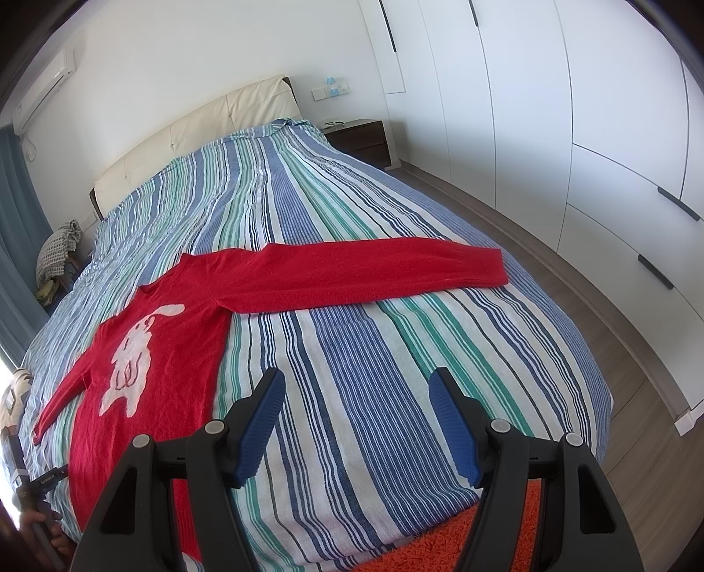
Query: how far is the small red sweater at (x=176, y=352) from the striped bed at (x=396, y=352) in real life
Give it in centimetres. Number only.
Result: 26.7
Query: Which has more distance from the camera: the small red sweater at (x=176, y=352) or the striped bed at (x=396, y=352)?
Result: small red sweater
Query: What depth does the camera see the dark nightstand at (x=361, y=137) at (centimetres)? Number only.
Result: 147.3
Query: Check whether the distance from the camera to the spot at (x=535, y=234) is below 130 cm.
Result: Yes
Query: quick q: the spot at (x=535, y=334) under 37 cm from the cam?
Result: Yes
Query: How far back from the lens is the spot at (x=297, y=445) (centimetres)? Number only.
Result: 18.3
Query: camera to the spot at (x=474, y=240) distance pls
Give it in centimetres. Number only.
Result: 30.8
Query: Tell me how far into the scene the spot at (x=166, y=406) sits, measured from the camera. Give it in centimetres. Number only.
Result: 23.1
